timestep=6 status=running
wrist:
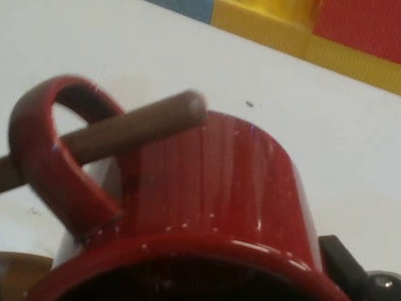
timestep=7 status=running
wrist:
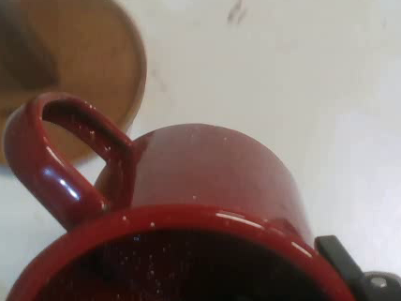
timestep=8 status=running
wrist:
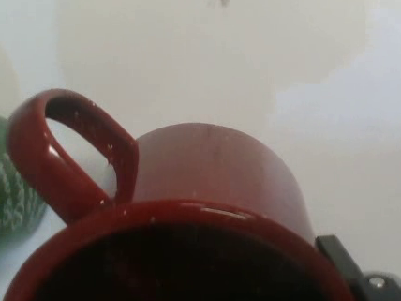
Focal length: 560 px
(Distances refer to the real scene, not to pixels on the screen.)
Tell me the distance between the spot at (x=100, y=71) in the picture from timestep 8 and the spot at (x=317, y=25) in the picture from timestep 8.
Somewhere around 0.119 m.

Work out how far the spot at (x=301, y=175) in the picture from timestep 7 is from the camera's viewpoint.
Roughly 0.395 m.

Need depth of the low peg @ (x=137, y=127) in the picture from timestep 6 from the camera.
I'd say 0.143 m.

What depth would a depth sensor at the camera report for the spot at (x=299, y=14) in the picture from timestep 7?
Maybe 0.428 m.

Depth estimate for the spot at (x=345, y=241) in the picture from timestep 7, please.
It's roughly 0.381 m from the lens.

